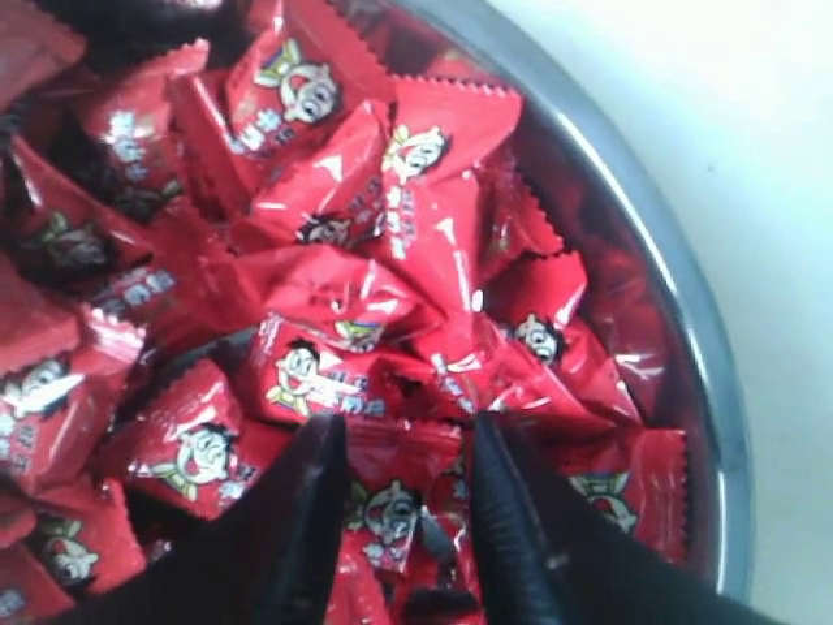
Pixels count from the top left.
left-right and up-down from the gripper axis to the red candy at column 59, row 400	Left by 6 cm, up by 1 cm.
